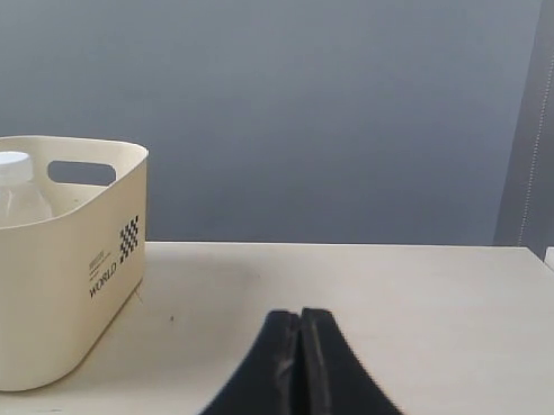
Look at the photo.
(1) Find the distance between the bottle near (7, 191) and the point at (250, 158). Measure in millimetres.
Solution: 523
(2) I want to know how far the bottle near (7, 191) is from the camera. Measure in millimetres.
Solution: 473
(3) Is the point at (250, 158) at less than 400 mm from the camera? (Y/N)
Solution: N
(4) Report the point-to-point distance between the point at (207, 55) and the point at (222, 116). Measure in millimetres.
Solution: 100
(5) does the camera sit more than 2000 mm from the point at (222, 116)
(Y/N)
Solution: N
